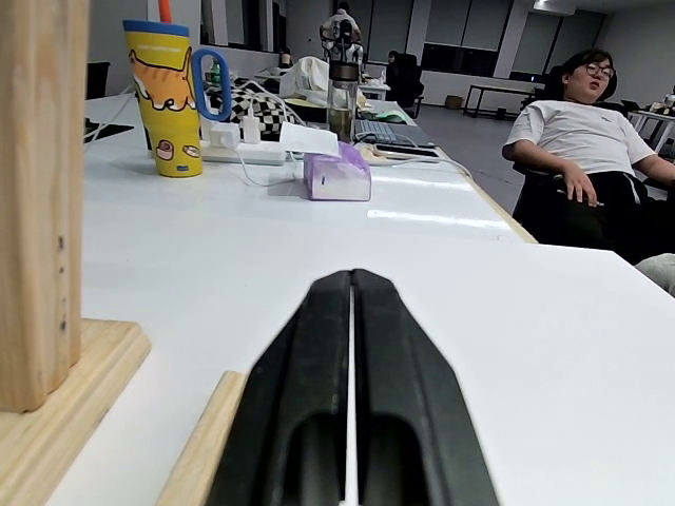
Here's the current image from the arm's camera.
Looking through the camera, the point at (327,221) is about 42.6 centimeters away.
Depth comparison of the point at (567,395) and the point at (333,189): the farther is the point at (333,189).
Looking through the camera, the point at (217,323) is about 24.0 centimeters away.
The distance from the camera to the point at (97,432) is 16.5 centimeters.
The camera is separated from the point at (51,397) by 15.4 centimeters.
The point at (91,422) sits 16.2 centimeters from the camera.
